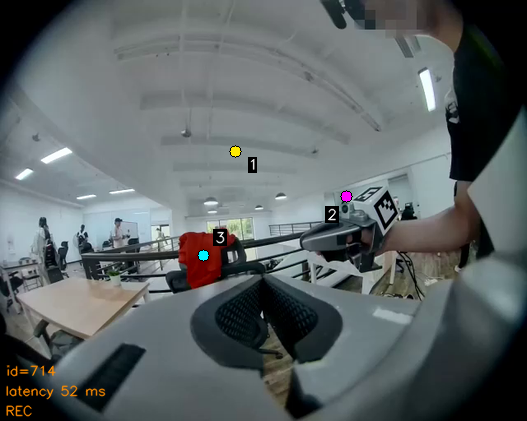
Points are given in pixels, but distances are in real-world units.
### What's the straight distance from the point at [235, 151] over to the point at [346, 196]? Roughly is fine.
564 cm

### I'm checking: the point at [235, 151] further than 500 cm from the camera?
no

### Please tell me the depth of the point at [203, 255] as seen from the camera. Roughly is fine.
43 cm

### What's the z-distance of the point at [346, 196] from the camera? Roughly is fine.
567 cm

